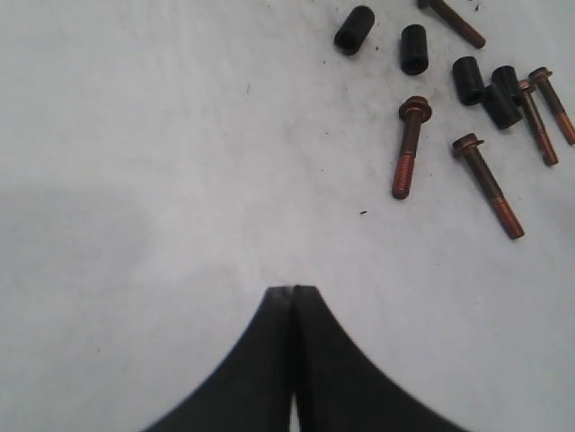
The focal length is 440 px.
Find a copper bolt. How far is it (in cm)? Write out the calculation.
Pixel: (532, 112)
Opposite edges: (522, 80), (551, 166)
Span in the image = √((551 − 522)² + (166 − 80)²) = 91 px
True span ≈ 7.3 cm
Distance = focal length × true span ÷ span in the image = 440 × 7.3 ÷ 91 = 35.3 cm
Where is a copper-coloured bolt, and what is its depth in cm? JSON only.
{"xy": [416, 110], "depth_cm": 27.9}
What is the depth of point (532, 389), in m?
0.235
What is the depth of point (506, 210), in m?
0.283
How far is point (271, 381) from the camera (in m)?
0.074
